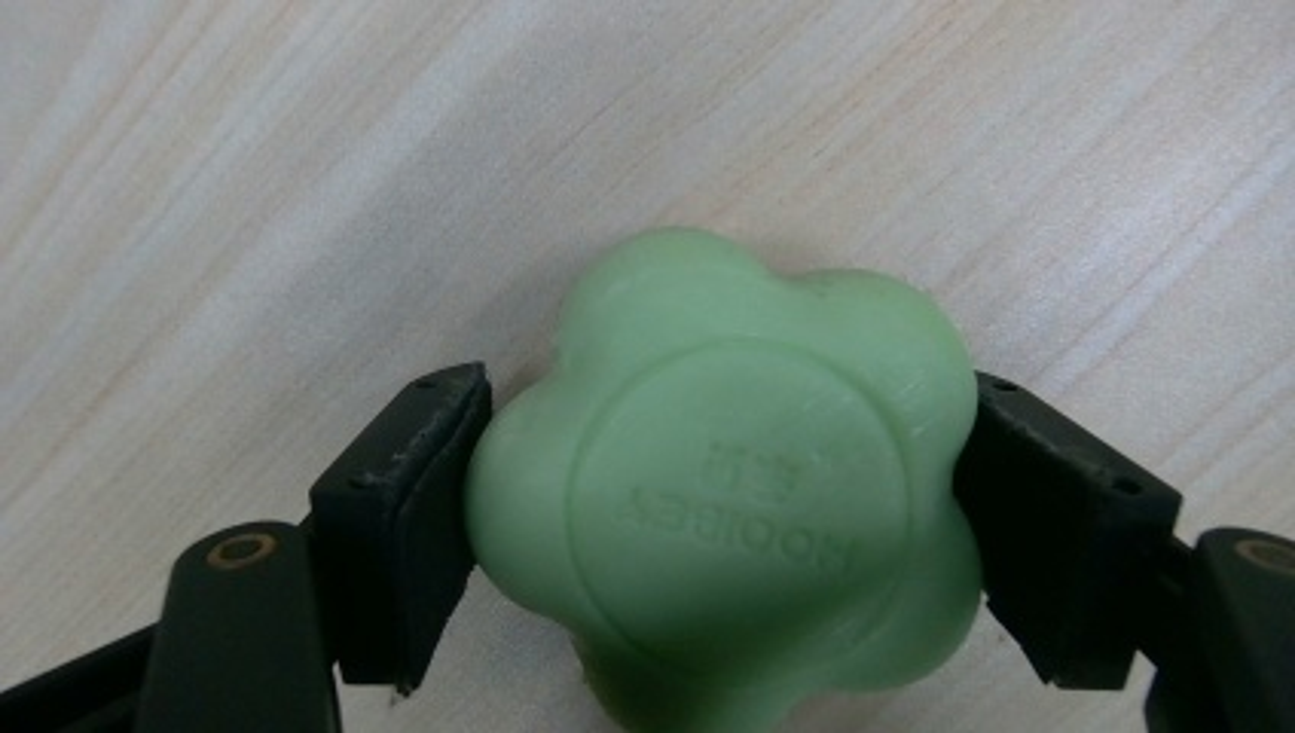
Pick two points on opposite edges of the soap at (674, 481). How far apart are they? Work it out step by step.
Actual span: about 5.4 cm
Edges: (468, 481), (948, 481)
Apparent span = 948 - 468 = 480 px
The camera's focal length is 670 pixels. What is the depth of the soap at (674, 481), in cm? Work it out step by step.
Distance = focal length * actual span / apparent span = 670 * 5.4 / 480 = 7.5 cm
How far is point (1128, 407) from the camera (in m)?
0.11
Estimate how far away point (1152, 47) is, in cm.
10.2
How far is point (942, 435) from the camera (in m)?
0.07
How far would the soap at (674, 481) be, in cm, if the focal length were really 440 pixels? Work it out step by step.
Distance = focal length * actual span / apparent span = 440 * 5.4 / 480 = 5.0 cm
